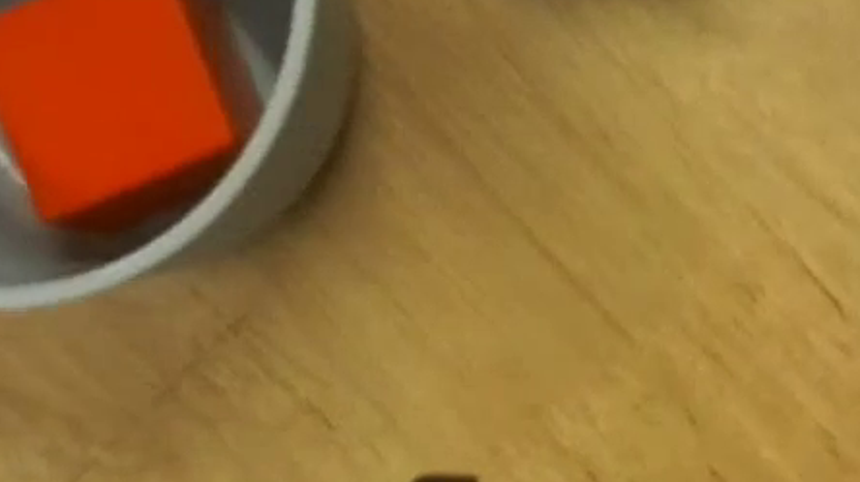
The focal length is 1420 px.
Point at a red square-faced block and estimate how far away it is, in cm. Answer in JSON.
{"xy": [97, 57], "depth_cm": 21.2}
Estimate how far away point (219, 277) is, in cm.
24.6
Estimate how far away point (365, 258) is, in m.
0.24
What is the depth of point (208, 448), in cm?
24.7
